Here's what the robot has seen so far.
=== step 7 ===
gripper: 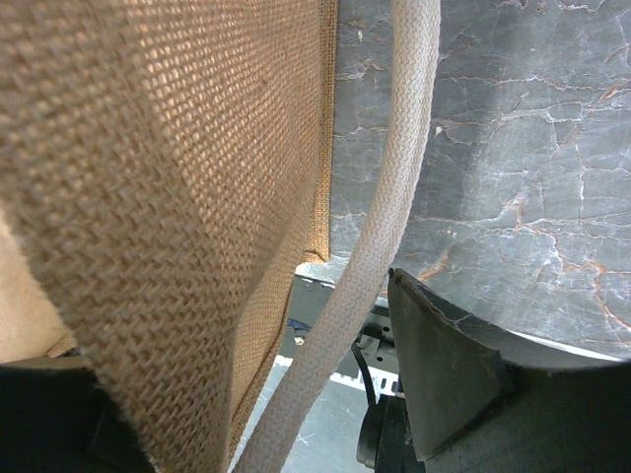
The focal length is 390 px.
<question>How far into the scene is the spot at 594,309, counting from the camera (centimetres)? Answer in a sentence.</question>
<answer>The spot at 594,309 lies at roughly 28.2 centimeters from the camera.</answer>
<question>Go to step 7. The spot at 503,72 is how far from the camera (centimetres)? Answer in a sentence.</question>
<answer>The camera is separated from the spot at 503,72 by 22.8 centimeters.</answer>
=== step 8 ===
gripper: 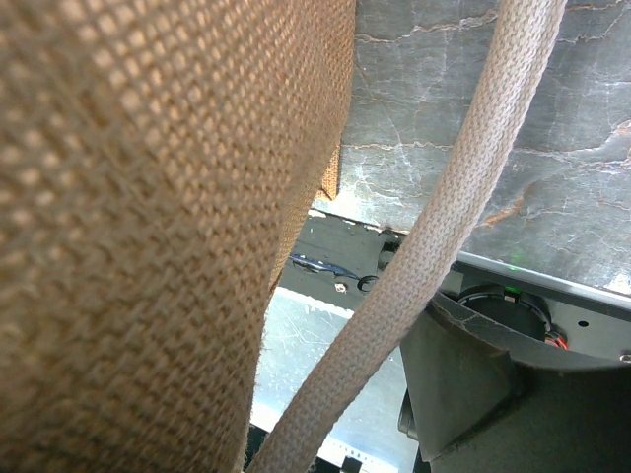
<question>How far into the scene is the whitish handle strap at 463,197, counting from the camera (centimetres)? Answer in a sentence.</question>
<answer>Relative to the camera, the whitish handle strap at 463,197 sits at a depth of 10.1 centimeters.</answer>
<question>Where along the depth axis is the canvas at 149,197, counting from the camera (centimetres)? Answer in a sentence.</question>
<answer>The distance from the camera to the canvas at 149,197 is 5.2 centimeters.</answer>
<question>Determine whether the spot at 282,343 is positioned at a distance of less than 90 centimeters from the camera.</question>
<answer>yep</answer>
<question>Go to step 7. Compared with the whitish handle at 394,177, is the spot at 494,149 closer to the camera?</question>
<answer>nope</answer>
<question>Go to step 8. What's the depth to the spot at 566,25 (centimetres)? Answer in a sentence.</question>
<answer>The estimated depth of the spot at 566,25 from the camera is 17.7 centimeters.</answer>
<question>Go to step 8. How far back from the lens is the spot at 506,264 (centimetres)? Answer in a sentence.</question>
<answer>Measured from the camera, the spot at 506,264 is 27.5 centimeters away.</answer>
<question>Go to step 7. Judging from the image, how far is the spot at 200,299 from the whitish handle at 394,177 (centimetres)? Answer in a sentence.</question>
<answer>The real-world distance between the spot at 200,299 and the whitish handle at 394,177 is approximately 7.4 centimeters.</answer>
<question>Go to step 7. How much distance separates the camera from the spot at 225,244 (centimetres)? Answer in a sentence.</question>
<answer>The estimated depth of the spot at 225,244 from the camera is 8.6 centimeters.</answer>
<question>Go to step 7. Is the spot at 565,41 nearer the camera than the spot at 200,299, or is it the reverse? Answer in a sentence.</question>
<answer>Comparing the spot at 565,41 with the spot at 200,299, the nearer to the camera is the spot at 200,299.</answer>
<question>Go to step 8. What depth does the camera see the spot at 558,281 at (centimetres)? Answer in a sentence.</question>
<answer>The spot at 558,281 sits 26.5 centimeters from the camera.</answer>
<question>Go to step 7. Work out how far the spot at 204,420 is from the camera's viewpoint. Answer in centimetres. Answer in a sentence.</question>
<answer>The scene depth at the spot at 204,420 is 8.1 centimeters.</answer>
